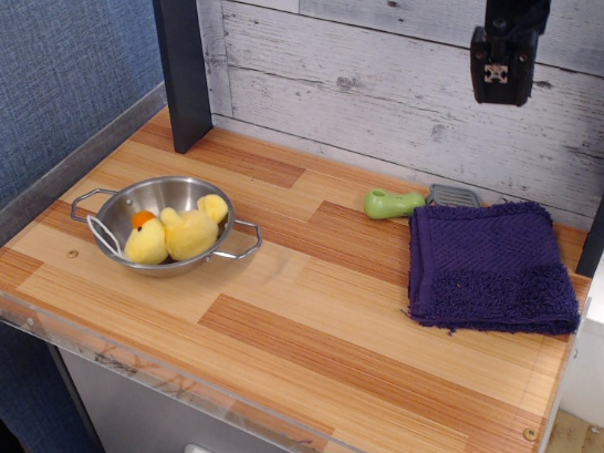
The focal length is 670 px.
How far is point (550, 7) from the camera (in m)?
0.368
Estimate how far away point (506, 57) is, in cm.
31.8
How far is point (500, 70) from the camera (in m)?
0.317
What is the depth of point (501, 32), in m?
0.302
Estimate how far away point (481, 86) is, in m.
0.349
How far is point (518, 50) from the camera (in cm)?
31.6
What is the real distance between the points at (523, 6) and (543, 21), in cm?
8.0
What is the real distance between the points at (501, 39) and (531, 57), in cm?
3.1
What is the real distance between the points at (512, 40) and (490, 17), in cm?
1.7
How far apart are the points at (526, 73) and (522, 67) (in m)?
0.005
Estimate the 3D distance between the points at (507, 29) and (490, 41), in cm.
0.9
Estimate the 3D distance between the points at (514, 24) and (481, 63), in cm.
3.1
